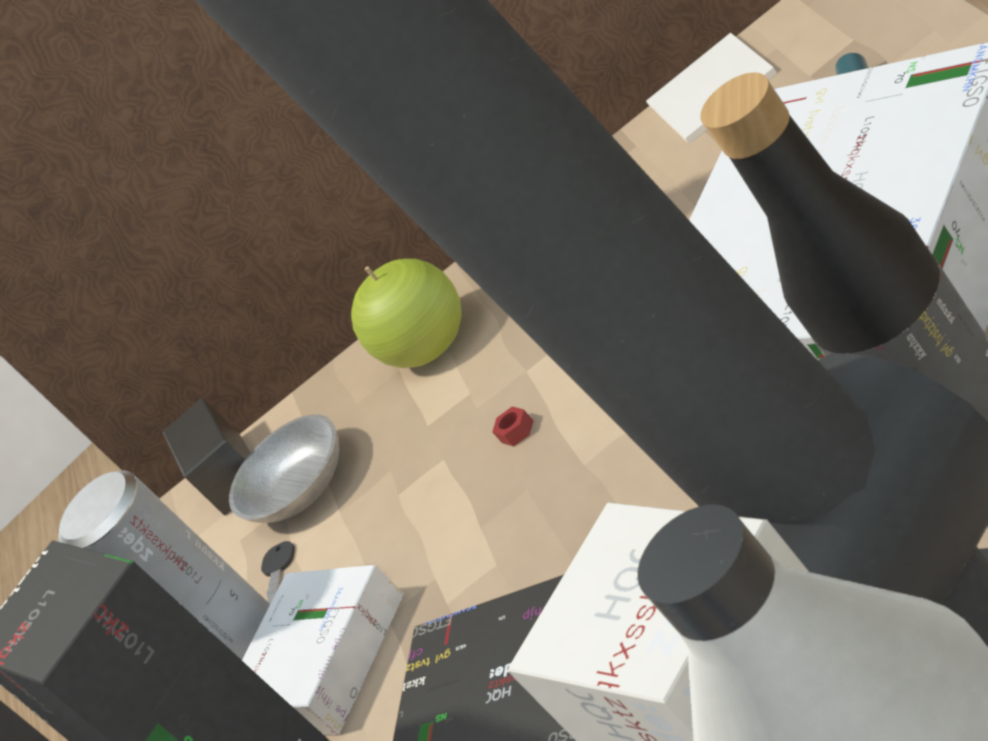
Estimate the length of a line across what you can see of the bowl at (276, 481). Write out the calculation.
Physical size ≈ 7.8 cm
Endpoints: (241, 517), (333, 425)
Size in pixels = √((333 - 241)² + (517 - 425)²) = 130 px
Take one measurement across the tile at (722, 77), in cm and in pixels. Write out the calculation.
Physical size ≈ 6.8 cm
Endpoints: (667, 122), (754, 52)
Size in pixels = √((754 - 667)² + (122 - 52)²) = 112 px
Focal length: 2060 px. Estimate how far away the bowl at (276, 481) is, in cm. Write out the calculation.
Depth = focal length × physical size / size in pixels = 2060 × 7.8 / 130 = 123.6 cm
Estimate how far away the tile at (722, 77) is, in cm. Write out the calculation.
Depth = focal length × physical size / size in pixels = 2060 × 6.8 / 112 = 125.1 cm
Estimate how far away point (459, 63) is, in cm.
63.7
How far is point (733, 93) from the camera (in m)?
0.80
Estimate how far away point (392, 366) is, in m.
1.28
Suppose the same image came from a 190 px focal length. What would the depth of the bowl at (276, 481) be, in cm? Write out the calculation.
Depth = focal length × physical size / size in pixels = 190 × 7.8 / 130 = 11.4 cm
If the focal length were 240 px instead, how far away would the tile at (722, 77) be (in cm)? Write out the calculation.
Depth = focal length × physical size / size in pixels = 240 × 6.8 / 112 = 14.6 cm
